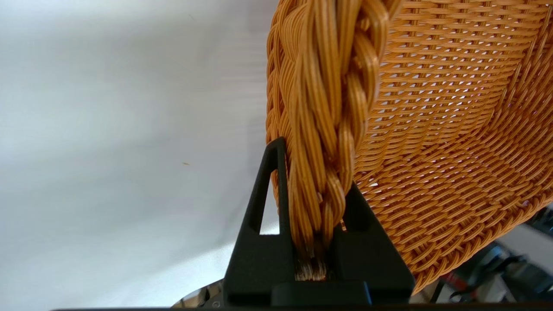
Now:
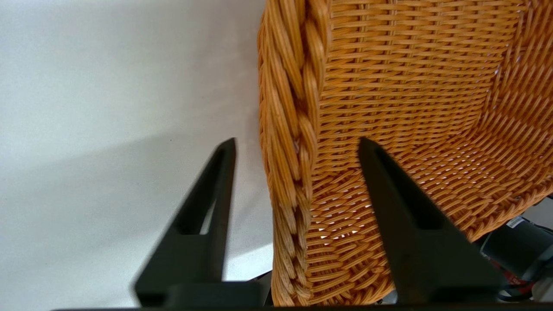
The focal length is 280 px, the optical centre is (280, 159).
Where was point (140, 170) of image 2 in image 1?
[108, 174]
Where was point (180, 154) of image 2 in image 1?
[145, 161]
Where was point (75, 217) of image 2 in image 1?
[46, 216]
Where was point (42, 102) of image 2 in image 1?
[23, 113]
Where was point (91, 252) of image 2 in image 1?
[59, 251]
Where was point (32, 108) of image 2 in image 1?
[13, 118]
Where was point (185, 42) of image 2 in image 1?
[150, 66]
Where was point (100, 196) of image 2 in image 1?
[70, 197]
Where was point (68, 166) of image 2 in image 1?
[42, 170]
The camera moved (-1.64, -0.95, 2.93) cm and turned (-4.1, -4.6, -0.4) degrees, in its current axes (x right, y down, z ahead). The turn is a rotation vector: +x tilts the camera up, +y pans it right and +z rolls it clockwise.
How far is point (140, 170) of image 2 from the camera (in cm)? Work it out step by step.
Match in image 1: (108, 174)
Lens distortion: small
With the camera's turn undone = (108, 174) rotated by (4.1, 4.6, 0.4) degrees = (138, 153)
Shift in y = 153 - 170 = -17 px
Pixels from centre = 153 - 159 = -6 px
Depth = (focal length * move down - pixels from centre * move ahead) / shift = (280 * (-0.95) - (-6) * 2.93) / (-17) = (-266 - (-17.58)) / (-17) = -248.42 / (-17) = 14.6 cm
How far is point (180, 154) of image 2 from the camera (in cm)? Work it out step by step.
Match in image 1: (145, 161)
Lens distortion: small
With the camera's turn undone = (145, 161) rotated by (4.1, 4.6, 0.4) degrees = (172, 140)
Shift in y = 140 - 154 = -14 px
Pixels from centre = 140 - 159 = -19 px
Depth = (focal length * move down - pixels from centre * move ahead) / shift = (280 * (-0.95) - (-19) * 2.93) / (-14) = (-266 - (-55.67)) / (-14) = -210.33 / (-14) = 15.0 cm
